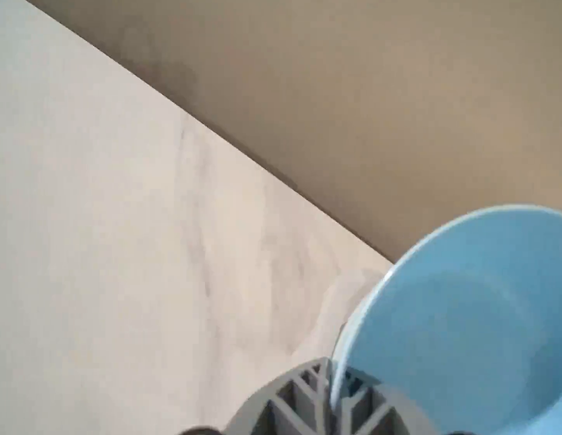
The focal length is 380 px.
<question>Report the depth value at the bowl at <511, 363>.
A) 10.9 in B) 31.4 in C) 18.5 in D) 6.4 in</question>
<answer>D)</answer>
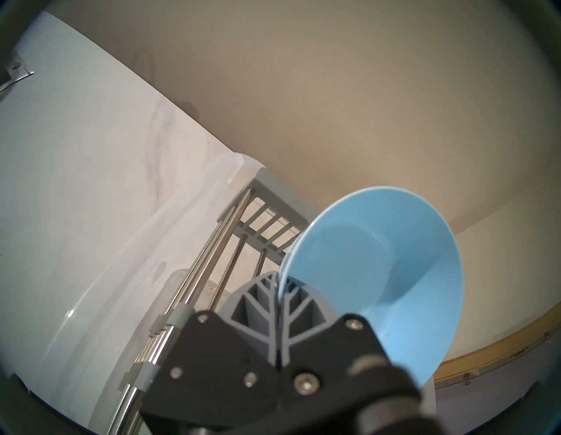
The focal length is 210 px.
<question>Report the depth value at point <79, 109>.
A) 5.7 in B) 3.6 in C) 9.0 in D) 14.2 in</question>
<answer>D)</answer>
